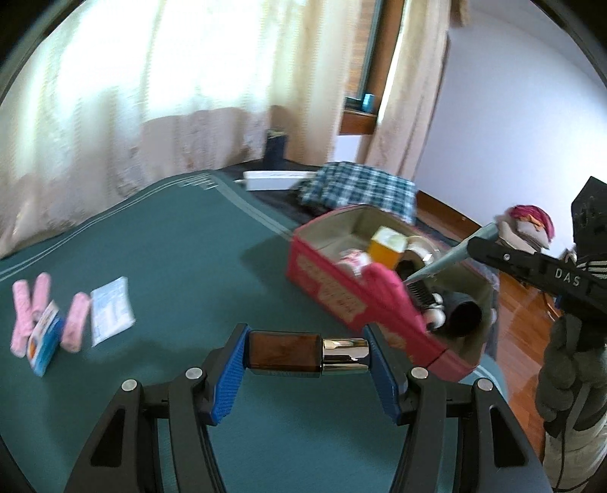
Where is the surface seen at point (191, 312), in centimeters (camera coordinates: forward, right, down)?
(23.1, -12.6, 5.0)

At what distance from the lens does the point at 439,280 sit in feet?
1.073

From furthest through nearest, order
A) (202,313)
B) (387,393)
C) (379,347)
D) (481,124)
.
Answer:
(481,124) → (202,313) → (379,347) → (387,393)

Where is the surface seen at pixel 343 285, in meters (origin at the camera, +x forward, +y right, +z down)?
(0.230, 0.037, 0.019)

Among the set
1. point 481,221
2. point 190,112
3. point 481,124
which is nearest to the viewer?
point 190,112

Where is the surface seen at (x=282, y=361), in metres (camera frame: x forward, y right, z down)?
(0.102, -0.011, 0.044)

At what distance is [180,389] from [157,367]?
160 mm

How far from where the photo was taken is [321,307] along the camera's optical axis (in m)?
0.266

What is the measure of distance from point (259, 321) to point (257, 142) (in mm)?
524

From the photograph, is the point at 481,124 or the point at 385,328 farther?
the point at 481,124

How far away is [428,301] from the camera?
250 mm

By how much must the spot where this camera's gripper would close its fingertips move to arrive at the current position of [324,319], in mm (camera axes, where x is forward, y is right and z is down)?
(125, 20, 24)

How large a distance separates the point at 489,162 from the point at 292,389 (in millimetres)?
2720

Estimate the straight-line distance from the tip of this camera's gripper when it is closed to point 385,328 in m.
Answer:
0.113

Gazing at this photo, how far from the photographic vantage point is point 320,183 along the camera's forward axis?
426 mm

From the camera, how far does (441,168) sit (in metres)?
2.132

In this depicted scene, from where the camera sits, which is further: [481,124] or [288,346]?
[481,124]

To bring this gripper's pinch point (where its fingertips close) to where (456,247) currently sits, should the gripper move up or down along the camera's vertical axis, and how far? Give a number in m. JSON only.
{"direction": "up", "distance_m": 0.053}

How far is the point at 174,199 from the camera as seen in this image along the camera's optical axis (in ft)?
1.251

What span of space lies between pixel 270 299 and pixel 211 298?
6.8 centimetres

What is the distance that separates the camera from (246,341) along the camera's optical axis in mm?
107

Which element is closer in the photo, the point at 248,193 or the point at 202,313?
the point at 202,313

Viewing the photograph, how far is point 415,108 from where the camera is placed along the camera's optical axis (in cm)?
95.4

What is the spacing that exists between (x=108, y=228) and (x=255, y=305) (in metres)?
0.323

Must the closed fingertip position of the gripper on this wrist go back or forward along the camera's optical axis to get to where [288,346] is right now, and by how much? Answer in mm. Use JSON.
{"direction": "back", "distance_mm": 25}

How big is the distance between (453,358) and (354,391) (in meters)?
0.097

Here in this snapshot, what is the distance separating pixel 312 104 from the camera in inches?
19.72
